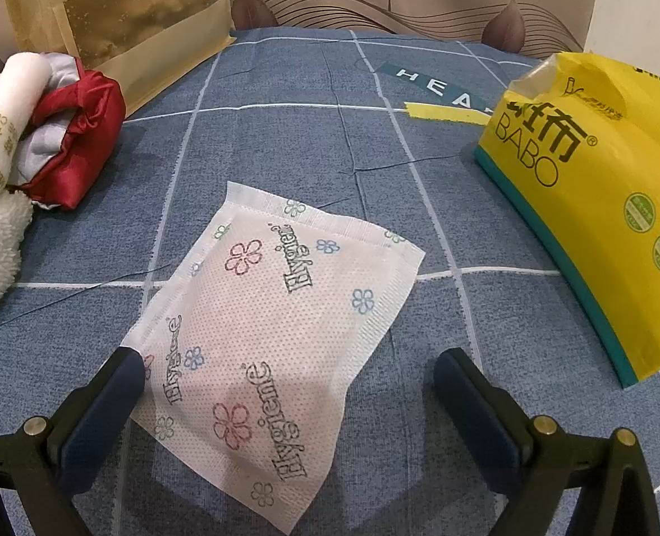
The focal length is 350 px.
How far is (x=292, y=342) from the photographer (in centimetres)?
9.3

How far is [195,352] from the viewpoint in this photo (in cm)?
9.6

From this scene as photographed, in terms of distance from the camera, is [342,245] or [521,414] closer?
[521,414]

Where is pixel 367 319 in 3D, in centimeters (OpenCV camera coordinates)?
(1.1, 1.5, 9.9)

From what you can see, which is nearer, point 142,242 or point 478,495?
point 478,495

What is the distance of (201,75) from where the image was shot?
0.216 meters

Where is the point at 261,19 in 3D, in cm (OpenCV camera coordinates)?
(-6.2, -24.9, 27.6)

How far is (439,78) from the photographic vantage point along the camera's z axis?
0.783 feet

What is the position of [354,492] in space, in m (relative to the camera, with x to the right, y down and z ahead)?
(0.009, 0.068, 0.089)

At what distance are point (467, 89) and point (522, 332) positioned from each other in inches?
7.89

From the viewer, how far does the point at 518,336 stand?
0.407ft

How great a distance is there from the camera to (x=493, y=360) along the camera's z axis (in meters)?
0.118

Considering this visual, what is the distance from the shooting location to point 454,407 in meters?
0.095

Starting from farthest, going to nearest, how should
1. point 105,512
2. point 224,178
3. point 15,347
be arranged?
point 224,178, point 15,347, point 105,512

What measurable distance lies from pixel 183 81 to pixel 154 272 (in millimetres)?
170

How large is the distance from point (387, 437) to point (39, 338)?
0.136 metres

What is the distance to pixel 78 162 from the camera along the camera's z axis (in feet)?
0.407

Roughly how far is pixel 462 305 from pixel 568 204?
0.071m

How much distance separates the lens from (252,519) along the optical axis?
0.266 ft

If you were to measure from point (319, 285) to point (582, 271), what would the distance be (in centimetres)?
12.4

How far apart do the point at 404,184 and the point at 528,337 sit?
0.302 feet

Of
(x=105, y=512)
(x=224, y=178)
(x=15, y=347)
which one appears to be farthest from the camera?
(x=224, y=178)

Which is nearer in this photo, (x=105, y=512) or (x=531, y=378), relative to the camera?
(x=105, y=512)
